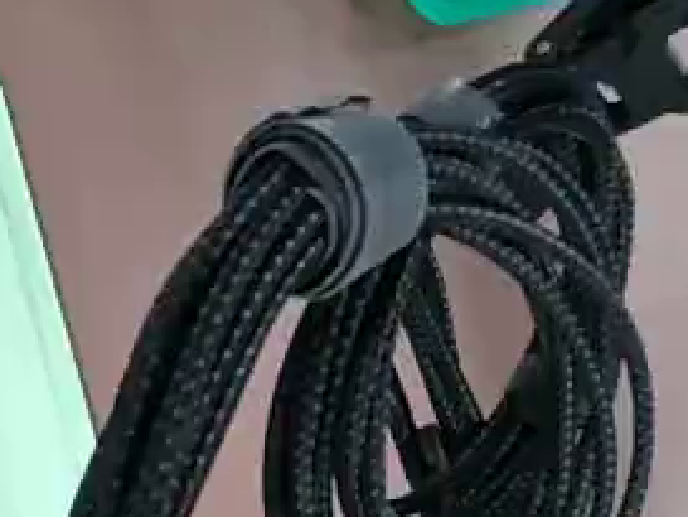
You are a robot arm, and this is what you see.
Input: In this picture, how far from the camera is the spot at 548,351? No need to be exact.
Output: The spot at 548,351 sits about 18 cm away.
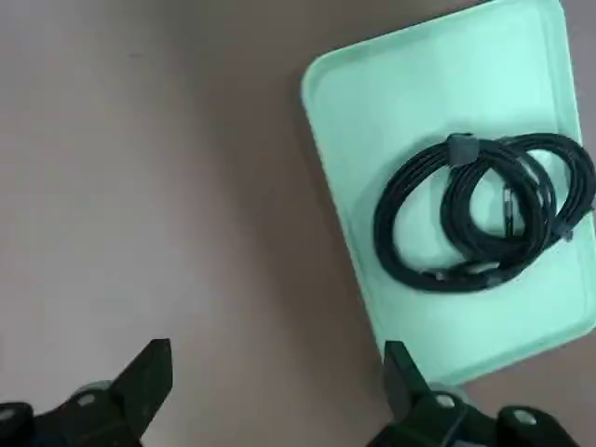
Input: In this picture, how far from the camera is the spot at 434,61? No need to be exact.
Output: The spot at 434,61 sits about 34 cm away.
